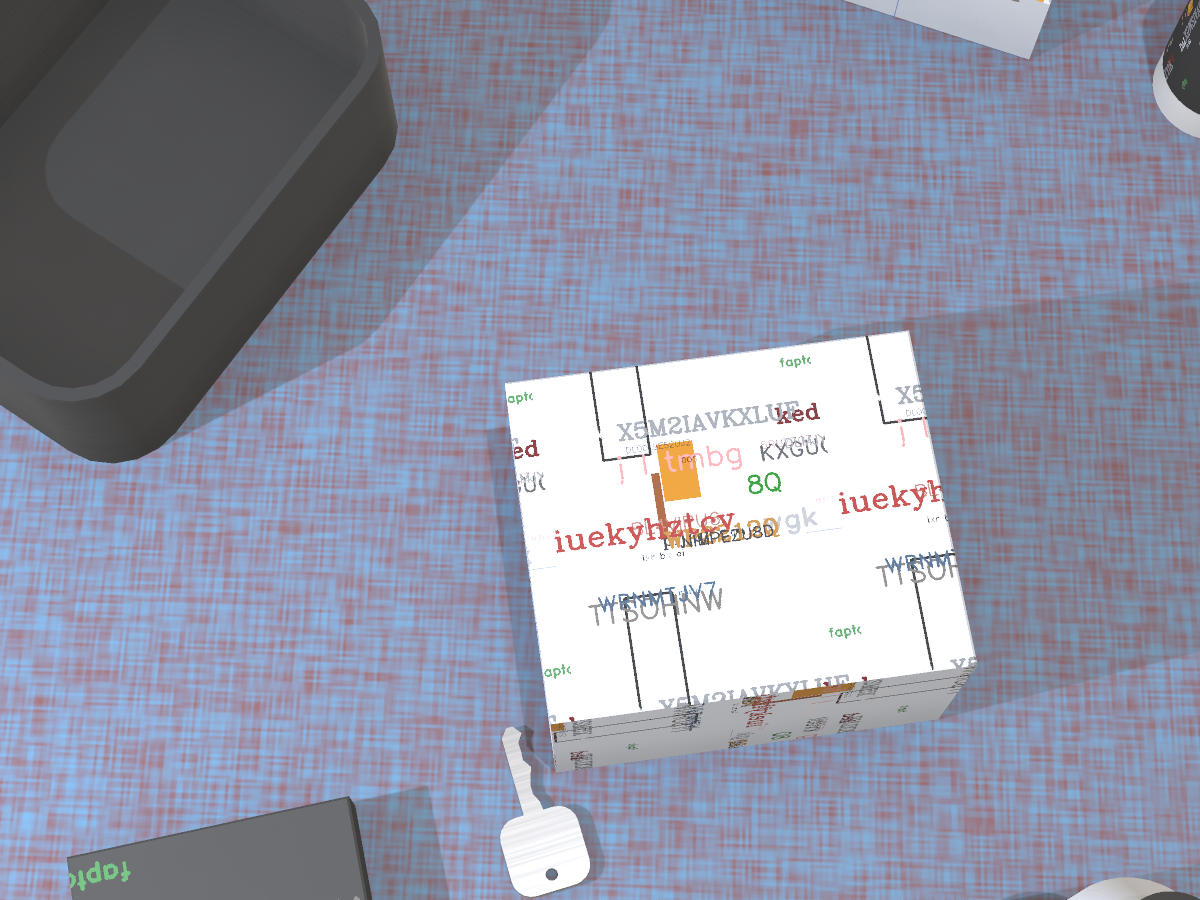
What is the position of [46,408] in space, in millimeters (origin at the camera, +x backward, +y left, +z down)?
(-681, 180, -14)

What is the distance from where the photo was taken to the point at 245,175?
0.759 meters

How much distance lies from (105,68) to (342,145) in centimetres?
11.6

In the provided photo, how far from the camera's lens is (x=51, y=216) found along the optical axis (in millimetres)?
753

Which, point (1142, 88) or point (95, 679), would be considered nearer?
point (95, 679)

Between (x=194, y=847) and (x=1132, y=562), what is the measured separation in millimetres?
326

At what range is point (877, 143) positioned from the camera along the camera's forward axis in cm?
76.7

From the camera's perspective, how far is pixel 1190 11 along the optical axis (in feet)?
2.377

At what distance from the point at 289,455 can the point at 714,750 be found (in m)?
0.179

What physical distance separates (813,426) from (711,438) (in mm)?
32

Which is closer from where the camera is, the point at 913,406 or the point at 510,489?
the point at 913,406

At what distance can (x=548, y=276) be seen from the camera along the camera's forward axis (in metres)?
0.749

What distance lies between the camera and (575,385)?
651mm

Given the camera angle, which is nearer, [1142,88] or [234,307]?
[234,307]

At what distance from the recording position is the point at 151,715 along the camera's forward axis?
0.696 m

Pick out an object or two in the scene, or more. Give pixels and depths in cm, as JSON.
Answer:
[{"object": "key", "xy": [540, 836], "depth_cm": 67.9}]

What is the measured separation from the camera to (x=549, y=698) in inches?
24.33

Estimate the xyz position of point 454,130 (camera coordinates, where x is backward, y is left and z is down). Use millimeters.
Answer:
(-768, 53, -117)
